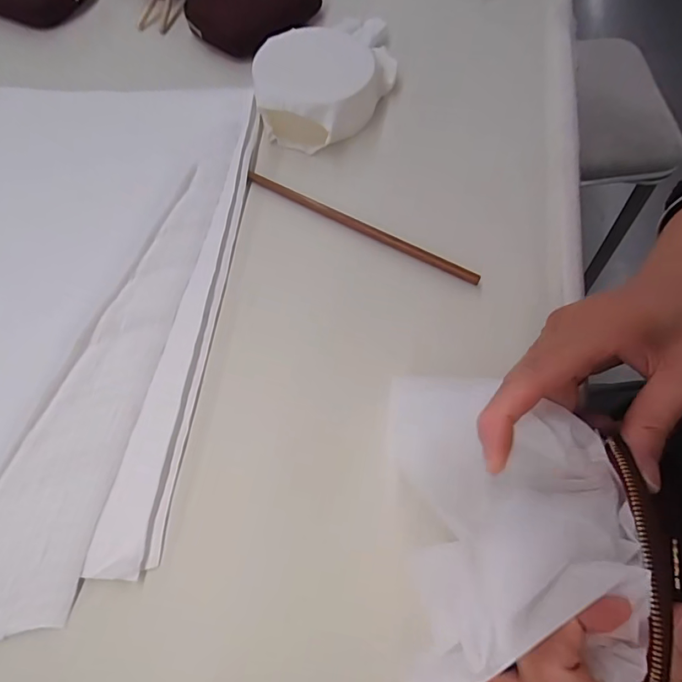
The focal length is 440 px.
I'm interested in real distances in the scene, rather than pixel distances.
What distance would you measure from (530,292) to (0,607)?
34.9 centimetres

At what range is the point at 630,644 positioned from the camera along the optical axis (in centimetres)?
15.8

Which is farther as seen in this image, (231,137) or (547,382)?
(231,137)

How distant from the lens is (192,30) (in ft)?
1.379

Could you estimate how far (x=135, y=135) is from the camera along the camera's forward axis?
356 millimetres

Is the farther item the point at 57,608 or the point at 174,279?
the point at 174,279

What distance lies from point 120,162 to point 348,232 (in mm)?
190

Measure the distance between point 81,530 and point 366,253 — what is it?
24.0 centimetres

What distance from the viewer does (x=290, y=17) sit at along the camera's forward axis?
433mm

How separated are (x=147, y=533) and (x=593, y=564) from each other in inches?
8.39

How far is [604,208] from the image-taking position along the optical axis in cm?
148.6

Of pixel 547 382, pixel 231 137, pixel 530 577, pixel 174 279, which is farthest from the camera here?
pixel 231 137

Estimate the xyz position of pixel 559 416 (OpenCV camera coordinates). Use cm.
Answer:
(10.3, 3.6, 20.2)

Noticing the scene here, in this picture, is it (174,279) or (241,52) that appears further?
(241,52)

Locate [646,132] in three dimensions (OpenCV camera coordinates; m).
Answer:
(0.503, -0.339, 0.737)

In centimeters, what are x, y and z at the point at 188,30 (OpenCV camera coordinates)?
(-14.0, -28.4, 43.3)

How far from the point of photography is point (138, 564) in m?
0.224

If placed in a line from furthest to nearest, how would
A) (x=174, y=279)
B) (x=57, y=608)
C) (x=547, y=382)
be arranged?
(x=174, y=279), (x=57, y=608), (x=547, y=382)

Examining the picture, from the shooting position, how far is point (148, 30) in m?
0.444

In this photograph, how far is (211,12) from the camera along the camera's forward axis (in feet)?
1.332

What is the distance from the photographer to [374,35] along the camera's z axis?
1.391ft

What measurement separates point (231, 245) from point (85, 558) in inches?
8.30

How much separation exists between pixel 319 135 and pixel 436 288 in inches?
6.31
